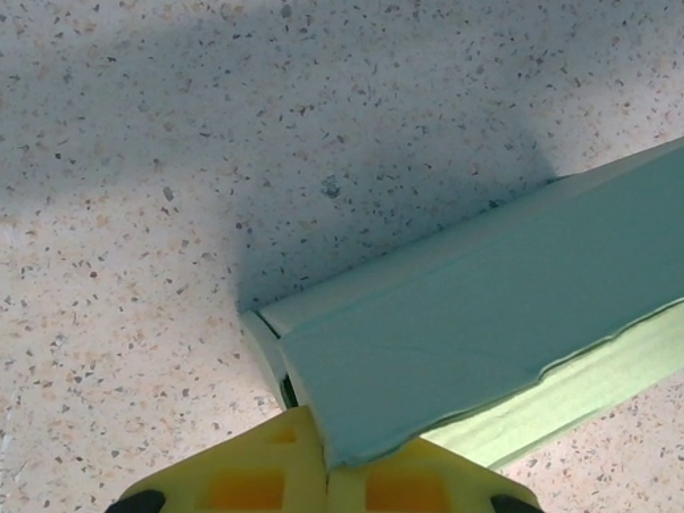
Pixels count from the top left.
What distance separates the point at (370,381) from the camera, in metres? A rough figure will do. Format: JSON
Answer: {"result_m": 0.08}
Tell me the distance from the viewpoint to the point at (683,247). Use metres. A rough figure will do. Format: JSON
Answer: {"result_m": 0.10}
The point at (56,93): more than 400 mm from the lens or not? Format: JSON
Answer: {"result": false}
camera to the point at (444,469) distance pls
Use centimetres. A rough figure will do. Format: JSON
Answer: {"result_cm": 7}
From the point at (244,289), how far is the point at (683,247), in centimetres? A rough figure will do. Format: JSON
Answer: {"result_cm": 15}
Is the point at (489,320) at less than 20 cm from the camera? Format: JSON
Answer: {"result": true}
